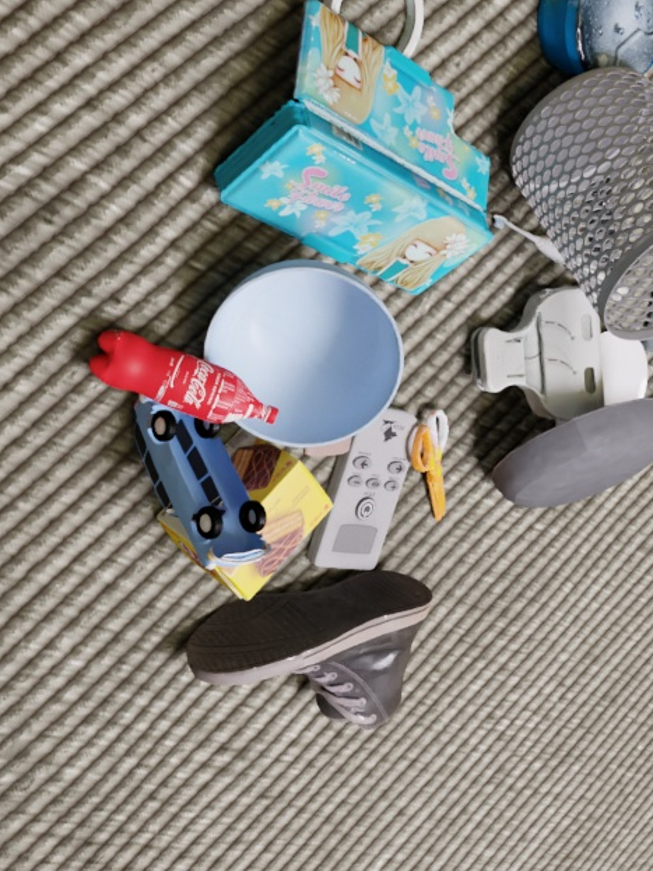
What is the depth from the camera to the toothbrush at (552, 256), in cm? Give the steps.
Edges: (491, 216), (597, 291)
Actual size across the view ≈ 12.1 cm
Apparent size = √((597 - 491)² + (291 - 216)²) = 130 px
Focal length ≈ 1280 px
Depth = focal length × actual size / apparent size = 1280 × 12.1 / 130 = 119.1 cm
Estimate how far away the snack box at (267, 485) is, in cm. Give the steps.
Edges: (193, 561), (300, 461)
Actual size across the view ≈ 11.6 cm
Apparent size = √((300 - 193)² + (561 - 461)²) = 146 px
Depth = focal length × actual size / apparent size = 1280 × 11.6 / 146 = 101.7 cm
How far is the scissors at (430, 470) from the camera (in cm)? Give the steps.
Edges: (435, 408), (434, 518)
Actual size across the view ≈ 10.1 cm
Apparent size = √((435 - 434)² + (518 - 408)²) = 110 px
Depth = focal length × actual size / apparent size = 1280 × 10.1 / 110 = 117.5 cm
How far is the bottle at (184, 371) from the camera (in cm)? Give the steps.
Edges: (98, 345), (279, 412)
Actual size across the view ≈ 14.1 cm
Apparent size = √((279 - 98)² + (412 - 345)²) = 193 px
Depth = focal length × actual size / apparent size = 1280 × 14.1 / 193 = 93.5 cm
